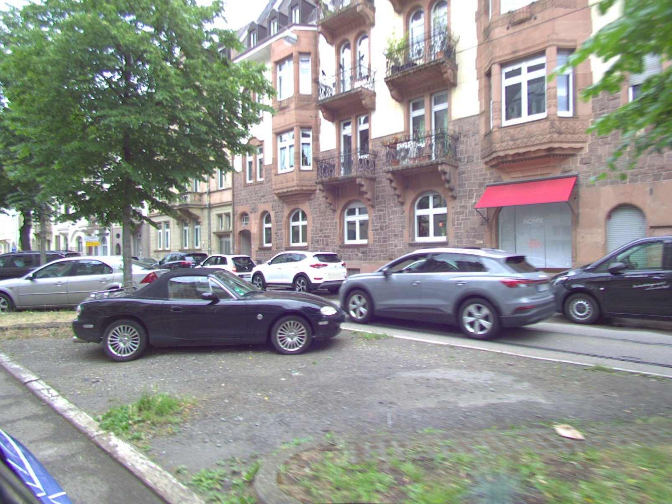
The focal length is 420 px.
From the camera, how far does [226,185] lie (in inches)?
1045

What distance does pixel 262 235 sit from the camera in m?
24.4

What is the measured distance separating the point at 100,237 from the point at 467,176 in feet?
125

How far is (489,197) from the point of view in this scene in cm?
1406

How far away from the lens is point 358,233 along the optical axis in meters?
22.0

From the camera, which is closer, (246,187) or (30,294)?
(30,294)

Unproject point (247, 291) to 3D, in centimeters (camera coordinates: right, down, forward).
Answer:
(-129, 57, 619)

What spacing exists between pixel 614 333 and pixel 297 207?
54.5 feet

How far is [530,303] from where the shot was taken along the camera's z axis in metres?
6.68

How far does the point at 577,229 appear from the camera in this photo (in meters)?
12.9

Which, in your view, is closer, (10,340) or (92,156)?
(10,340)

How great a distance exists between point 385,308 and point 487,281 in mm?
2305

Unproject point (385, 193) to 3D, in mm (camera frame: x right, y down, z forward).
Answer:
(2146, -2465, 18005)

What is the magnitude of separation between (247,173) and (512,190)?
1644 cm

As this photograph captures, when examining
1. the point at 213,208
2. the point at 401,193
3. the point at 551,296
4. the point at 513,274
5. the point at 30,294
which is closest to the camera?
the point at 551,296

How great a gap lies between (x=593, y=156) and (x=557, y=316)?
841 cm

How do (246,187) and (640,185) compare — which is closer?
(640,185)

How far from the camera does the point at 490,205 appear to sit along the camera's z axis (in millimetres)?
13614

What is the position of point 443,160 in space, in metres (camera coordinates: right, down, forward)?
(3.88, -3.20, 14.93)

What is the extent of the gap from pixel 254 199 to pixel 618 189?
18154 millimetres

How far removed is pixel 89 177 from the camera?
9484 mm

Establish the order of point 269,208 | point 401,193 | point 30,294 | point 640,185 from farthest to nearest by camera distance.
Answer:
1. point 269,208
2. point 401,193
3. point 640,185
4. point 30,294

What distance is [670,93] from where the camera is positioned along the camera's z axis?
266 centimetres
